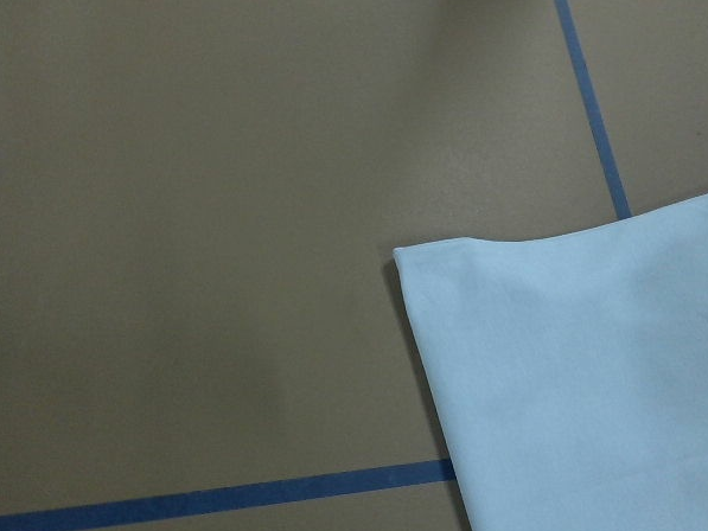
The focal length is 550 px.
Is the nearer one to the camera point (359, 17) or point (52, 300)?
point (52, 300)

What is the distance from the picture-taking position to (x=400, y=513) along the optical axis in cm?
25.7

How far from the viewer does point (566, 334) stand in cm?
29.9

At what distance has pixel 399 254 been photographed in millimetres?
298

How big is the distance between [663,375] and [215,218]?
0.26m

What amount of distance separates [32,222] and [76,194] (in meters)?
0.03

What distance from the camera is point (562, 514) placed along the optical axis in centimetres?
26.5

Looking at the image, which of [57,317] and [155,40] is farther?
[155,40]

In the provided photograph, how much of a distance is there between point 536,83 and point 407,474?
0.834 ft

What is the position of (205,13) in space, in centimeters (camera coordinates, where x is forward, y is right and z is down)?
(33.7, -9.0, -15.3)

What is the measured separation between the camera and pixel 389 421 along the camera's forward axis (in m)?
0.27

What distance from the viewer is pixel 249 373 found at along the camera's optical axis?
270 millimetres

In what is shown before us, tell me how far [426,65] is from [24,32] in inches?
9.28

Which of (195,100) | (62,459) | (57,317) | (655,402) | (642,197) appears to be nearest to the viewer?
(62,459)

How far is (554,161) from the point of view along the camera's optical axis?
0.34m

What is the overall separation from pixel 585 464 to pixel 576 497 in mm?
17

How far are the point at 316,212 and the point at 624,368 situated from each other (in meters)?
0.19

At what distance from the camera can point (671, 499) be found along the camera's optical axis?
276 millimetres

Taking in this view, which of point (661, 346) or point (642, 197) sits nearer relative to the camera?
point (661, 346)

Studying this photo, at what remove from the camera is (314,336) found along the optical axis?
11.06 inches

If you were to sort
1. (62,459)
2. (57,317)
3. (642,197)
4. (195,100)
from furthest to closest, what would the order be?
(642,197), (195,100), (57,317), (62,459)

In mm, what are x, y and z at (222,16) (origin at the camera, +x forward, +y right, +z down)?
(338, -80, -152)

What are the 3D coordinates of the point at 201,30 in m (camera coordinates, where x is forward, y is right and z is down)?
(0.332, -0.091, -0.141)
